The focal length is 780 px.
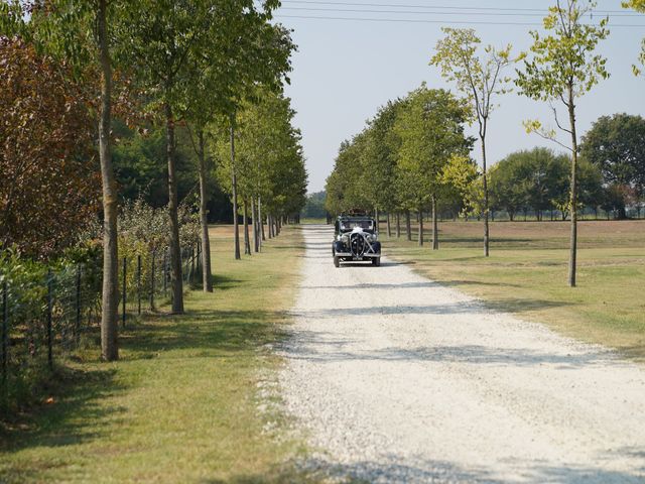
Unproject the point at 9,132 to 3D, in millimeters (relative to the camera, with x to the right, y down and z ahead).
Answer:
(-5789, -2023, 14469)

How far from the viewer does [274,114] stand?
44000 millimetres

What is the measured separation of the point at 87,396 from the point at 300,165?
5973cm

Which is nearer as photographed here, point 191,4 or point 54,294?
point 54,294

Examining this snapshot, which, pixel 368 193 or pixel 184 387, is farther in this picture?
pixel 368 193

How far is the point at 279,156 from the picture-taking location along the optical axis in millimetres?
46000

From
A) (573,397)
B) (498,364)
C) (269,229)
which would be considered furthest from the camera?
(269,229)

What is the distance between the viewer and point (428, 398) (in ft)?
29.8

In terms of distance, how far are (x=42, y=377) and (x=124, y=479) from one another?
4528 mm

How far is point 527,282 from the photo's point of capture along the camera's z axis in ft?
83.3

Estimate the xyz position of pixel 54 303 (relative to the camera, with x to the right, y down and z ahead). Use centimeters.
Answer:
(-407, 93, 1191)

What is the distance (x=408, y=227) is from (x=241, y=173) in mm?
27461

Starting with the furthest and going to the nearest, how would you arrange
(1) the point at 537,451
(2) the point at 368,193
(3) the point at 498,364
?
1. (2) the point at 368,193
2. (3) the point at 498,364
3. (1) the point at 537,451

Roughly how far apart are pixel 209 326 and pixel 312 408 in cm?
766

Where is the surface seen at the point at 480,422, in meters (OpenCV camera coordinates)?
(1.58, 1.82, 7.85)

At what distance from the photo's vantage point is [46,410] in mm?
8961

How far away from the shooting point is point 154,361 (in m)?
12.0

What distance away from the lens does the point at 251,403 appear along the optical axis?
29.0 feet

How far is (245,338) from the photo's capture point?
1427 centimetres

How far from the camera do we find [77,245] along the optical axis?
17797mm

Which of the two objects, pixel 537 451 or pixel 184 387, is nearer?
pixel 537 451

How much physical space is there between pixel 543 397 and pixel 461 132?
4227 cm

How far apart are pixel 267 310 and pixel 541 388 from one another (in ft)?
33.0
